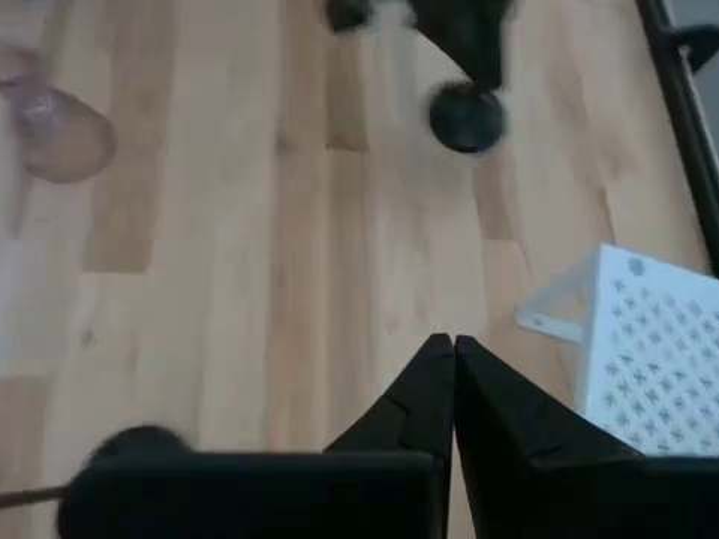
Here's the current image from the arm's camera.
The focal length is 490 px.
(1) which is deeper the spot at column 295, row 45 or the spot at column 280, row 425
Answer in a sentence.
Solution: That would be the spot at column 295, row 45.
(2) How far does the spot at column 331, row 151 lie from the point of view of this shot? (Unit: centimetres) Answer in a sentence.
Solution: The depth is 43.2 centimetres.
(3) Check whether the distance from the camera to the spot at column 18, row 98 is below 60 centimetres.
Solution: Yes
